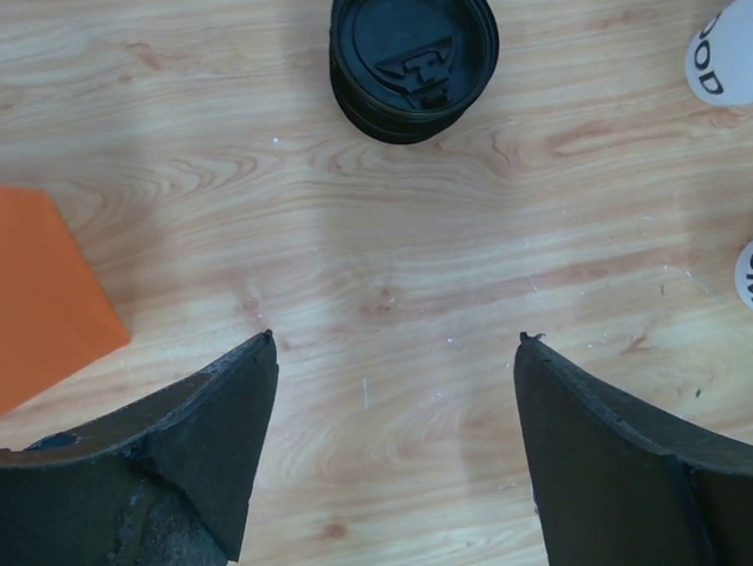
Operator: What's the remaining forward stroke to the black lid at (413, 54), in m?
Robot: About 0.197 m.
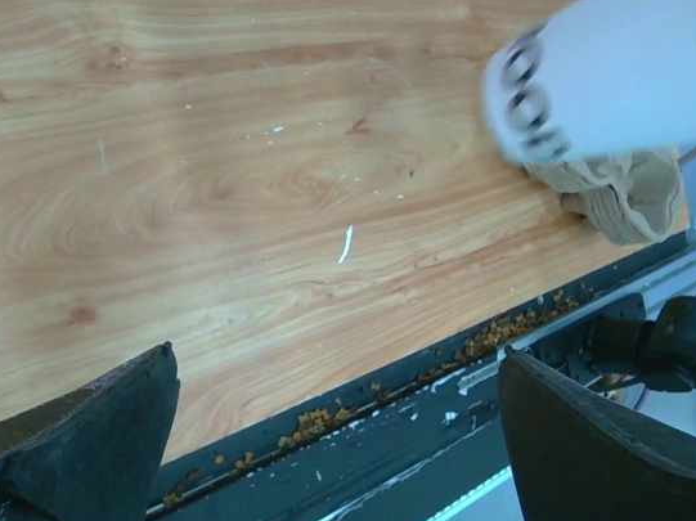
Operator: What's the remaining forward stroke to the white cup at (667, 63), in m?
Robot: About 0.110 m.
